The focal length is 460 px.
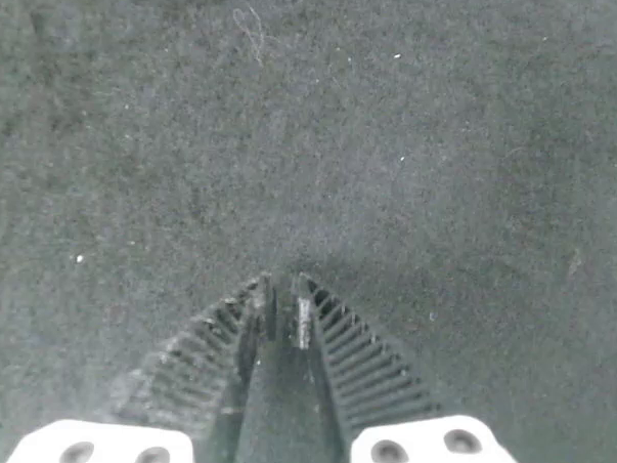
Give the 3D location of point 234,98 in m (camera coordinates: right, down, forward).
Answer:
(-0.024, -0.043, 0.151)

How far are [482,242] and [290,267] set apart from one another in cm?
6.1

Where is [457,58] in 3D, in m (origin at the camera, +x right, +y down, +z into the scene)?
(0.051, -0.059, 0.159)

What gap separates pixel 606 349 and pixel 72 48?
19.7 centimetres

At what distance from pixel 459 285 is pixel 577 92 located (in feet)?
0.265

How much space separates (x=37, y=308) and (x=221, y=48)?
3.86 inches

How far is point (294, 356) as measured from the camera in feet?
0.483

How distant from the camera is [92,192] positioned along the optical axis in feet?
0.450

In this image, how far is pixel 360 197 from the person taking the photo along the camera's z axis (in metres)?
0.146

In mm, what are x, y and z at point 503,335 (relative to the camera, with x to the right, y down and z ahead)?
(61, 33, 146)

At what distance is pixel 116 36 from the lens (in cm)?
14.6

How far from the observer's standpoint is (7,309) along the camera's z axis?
140 millimetres

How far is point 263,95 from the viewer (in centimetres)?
15.2

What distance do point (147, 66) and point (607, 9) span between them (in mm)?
159

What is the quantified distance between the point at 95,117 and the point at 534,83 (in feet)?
0.478

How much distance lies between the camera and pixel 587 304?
0.154 metres

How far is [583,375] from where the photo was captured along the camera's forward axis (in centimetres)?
15.1

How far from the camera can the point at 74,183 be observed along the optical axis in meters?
0.138
